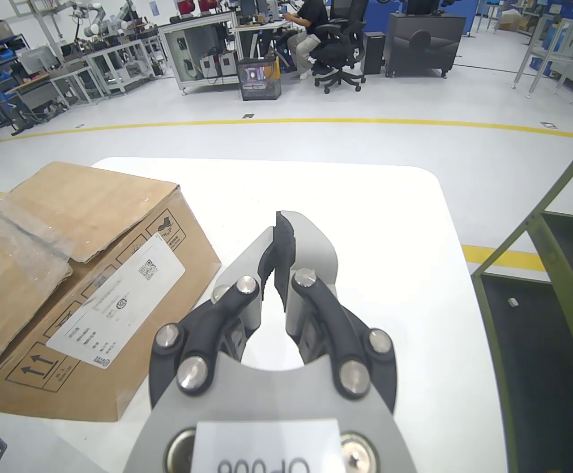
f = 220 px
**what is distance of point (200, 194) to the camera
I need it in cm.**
Depth: 49.8 centimeters.

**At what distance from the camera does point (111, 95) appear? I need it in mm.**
Around 3767 millimeters.

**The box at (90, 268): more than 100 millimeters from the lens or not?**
Yes

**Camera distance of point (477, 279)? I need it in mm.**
761 millimeters.

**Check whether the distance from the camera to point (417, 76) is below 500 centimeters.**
Yes

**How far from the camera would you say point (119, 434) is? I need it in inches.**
Roughly 8.5 inches from the viewpoint.

